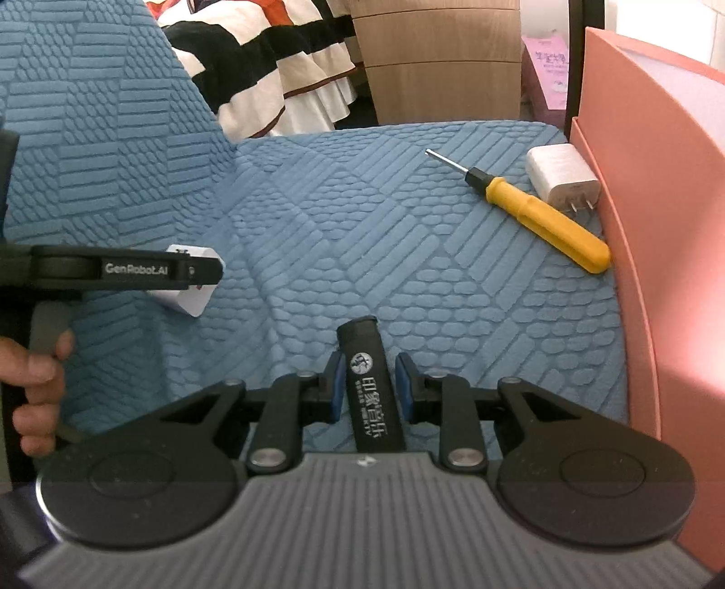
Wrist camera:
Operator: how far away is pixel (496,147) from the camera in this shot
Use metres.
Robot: 0.259
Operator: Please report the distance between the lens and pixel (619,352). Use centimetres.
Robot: 14.3
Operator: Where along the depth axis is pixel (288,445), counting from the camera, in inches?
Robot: 2.4
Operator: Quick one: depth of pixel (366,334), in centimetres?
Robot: 15.4
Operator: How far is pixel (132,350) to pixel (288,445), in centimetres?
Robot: 24.6
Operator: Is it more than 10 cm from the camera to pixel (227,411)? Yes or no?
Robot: No.
